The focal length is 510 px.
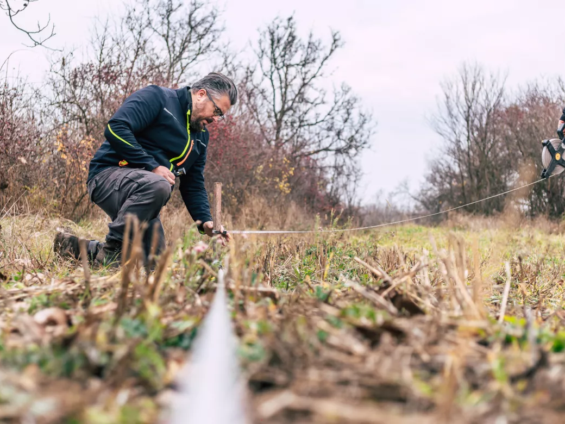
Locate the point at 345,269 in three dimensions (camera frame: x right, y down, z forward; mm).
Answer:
(521, 480, 4204)

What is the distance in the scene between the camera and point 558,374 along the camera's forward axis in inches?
42.9

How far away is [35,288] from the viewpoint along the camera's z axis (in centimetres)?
177

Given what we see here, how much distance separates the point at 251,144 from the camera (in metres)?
13.6

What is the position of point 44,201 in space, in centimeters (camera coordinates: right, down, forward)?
(-365, -16, 778)

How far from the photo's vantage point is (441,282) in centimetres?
280

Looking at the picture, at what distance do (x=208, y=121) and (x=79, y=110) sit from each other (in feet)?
20.5

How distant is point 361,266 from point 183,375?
10.5ft

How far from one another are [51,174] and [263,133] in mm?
7847

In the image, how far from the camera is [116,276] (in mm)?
2011

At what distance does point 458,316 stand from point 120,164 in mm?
3161

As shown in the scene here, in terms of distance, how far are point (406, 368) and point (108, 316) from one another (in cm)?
79

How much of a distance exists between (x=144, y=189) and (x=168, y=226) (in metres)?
3.20

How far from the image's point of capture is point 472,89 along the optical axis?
2296 cm

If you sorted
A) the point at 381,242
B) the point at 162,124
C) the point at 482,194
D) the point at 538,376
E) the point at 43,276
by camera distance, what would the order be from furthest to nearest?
the point at 482,194, the point at 381,242, the point at 162,124, the point at 43,276, the point at 538,376

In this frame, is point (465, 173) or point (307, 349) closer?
point (307, 349)

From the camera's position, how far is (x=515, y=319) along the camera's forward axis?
163 centimetres

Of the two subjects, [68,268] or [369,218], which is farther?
[369,218]

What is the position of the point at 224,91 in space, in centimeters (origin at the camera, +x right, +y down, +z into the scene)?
(-48, -100, 422)

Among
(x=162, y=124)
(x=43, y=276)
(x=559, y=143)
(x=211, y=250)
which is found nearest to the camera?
(x=43, y=276)

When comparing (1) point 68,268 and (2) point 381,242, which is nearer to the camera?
(1) point 68,268

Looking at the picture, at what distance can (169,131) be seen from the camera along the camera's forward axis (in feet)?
13.6

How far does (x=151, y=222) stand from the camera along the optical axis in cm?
392
